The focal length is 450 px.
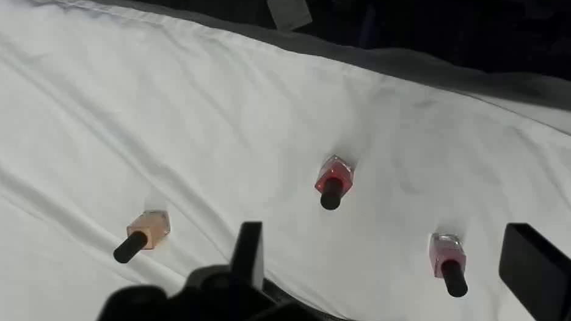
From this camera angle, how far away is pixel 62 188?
516 millimetres

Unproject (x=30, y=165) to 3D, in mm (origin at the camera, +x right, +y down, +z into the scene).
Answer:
(-287, 5, 514)

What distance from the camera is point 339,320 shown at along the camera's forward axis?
1.632ft

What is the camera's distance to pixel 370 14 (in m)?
1.24

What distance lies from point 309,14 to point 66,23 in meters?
0.90

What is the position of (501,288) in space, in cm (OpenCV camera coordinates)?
(22.5, 13.3, 45.6)

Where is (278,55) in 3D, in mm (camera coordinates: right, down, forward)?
(-7, -99, 430)

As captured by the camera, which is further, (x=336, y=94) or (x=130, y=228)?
(x=130, y=228)

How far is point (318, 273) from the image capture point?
0.49 m

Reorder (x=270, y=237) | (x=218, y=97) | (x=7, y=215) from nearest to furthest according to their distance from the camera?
1. (x=218, y=97)
2. (x=270, y=237)
3. (x=7, y=215)

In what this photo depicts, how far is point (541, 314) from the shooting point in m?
0.13

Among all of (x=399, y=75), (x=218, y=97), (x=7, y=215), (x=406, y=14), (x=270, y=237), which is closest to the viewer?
(x=399, y=75)

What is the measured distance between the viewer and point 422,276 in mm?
469

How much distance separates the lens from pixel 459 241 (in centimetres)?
45.0

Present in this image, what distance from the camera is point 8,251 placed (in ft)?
1.83

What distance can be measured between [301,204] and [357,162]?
74 mm

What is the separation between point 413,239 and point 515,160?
12.4 centimetres

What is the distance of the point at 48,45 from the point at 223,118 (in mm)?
195

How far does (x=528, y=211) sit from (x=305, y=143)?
0.23 metres

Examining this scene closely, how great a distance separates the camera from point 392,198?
1.476ft

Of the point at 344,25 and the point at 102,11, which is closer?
the point at 102,11

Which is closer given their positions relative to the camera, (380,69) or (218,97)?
(380,69)

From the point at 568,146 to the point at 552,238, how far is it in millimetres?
93
